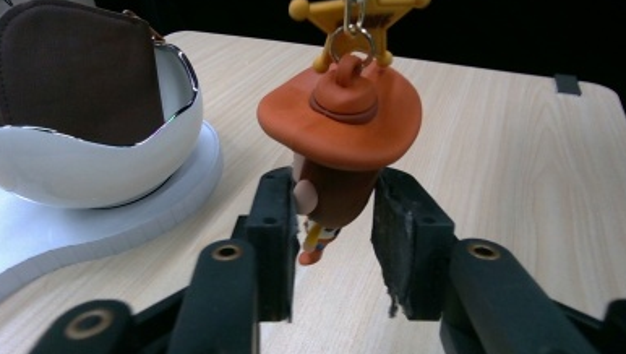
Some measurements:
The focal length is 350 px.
Check: the surface at (404, 252) nearer than 19 cm to camera? Format: JSON
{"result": true}
For this photo, is the surface at (414, 182) or the surface at (162, 195) closer to the camera? Format: JSON
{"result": "surface at (414, 182)"}
what's the real distance the surface at (399, 249) to the surface at (179, 260)
Measure in centimetres. Format: JSON
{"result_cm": 16.8}
The surface at (414, 182) from the surface at (162, 195), distance (centimetres)? Format: JSON
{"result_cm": 19.1}
